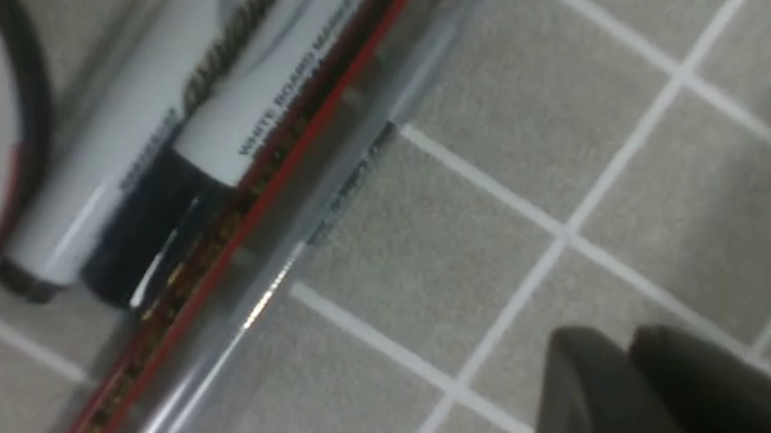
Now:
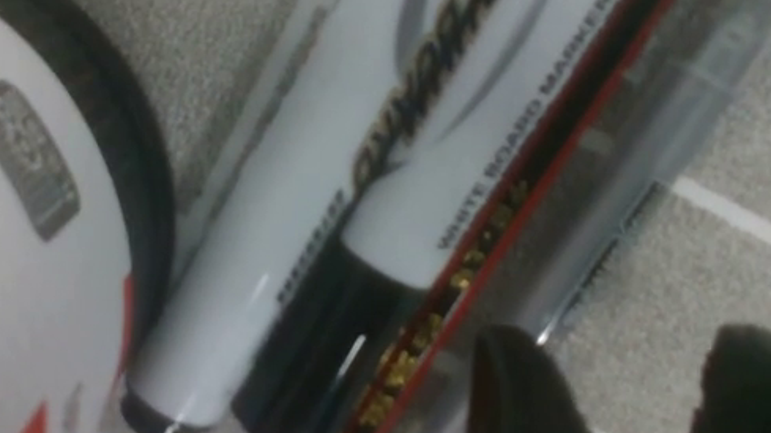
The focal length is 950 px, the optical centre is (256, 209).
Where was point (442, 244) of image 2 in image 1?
[242, 151]
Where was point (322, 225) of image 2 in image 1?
[158, 133]
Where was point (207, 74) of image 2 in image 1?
[85, 24]
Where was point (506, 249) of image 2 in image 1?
[291, 169]
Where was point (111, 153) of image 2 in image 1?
[12, 54]
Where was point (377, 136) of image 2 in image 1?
[202, 71]
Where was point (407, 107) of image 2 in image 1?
[225, 52]
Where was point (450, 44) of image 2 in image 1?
[256, 12]
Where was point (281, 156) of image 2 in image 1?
[134, 80]
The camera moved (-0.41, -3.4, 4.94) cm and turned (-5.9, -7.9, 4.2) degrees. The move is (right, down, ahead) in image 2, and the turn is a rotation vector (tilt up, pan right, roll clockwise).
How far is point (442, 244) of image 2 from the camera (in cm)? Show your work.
Match in image 1: (242, 151)
Lens distortion: small
Corrected for the turn = (242, 151) rotated by (5.9, 7.9, -4.2) degrees = (366, 47)
Parallax in y = 47 − 244 = -197 px
Pixels from centre = 47 − 209 = -162 px
Depth = (focal length × move down − pixels from centre × move ahead) / parallax = (950 × (-3.4) − (-162) × 4.94) / (-197) = (-3230 − (-800.28)) / (-197) = -2429.72 / (-197) = 12.3 cm
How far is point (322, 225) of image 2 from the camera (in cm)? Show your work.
Match in image 1: (158, 133)
Lens distortion: small
Corrected for the turn = (158, 133) rotated by (5.9, 7.9, -4.2) degrees = (280, 37)
Parallax in y = 37 − 225 = -188 px
Pixels from centre = 37 − 209 = -172 px
Depth = (focal length × move down − pixels from centre × move ahead) / parallax = (950 × (-3.4) − (-172) × 4.94) / (-188) = (-3230 − (-849.68)) / (-188) = -2380.32 / (-188) = 12.7 cm
